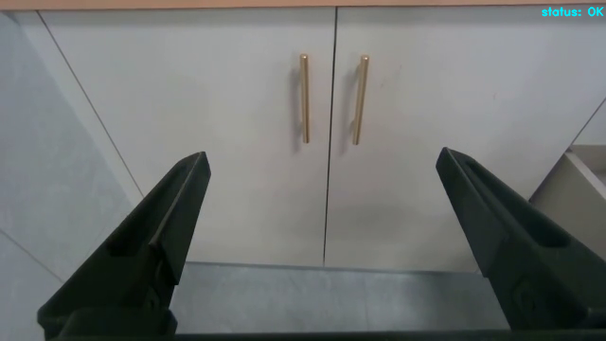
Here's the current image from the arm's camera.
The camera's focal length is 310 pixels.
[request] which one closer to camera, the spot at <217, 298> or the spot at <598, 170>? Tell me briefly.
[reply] Closer: the spot at <598, 170>
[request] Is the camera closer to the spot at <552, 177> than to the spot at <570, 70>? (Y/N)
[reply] N
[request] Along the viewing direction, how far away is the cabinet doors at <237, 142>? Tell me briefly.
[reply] About 0.610 metres.
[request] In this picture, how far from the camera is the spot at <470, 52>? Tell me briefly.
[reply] The camera is 0.462 metres from the spot at <470, 52>.
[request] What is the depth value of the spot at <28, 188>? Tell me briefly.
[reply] The camera is 0.506 metres from the spot at <28, 188>.
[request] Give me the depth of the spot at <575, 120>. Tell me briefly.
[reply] Estimated at 0.534 metres.
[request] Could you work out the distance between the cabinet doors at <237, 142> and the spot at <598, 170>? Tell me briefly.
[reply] Just about 0.752 metres.
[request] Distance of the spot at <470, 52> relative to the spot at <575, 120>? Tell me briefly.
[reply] Just about 0.255 metres.
